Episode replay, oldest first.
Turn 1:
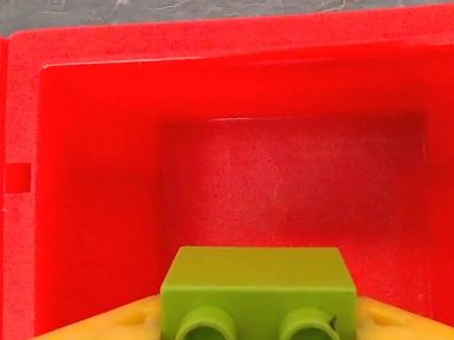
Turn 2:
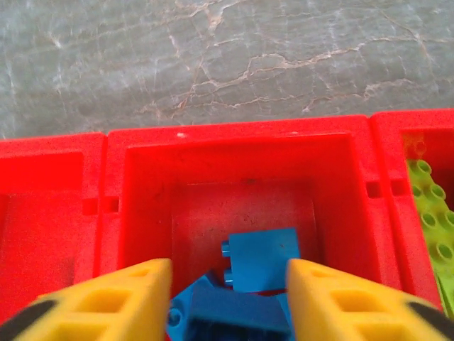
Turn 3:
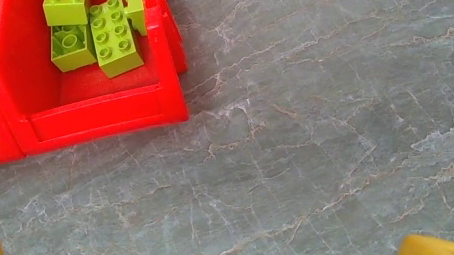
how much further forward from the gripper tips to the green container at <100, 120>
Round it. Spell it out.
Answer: six inches
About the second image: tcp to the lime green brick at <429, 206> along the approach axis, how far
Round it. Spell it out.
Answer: two inches
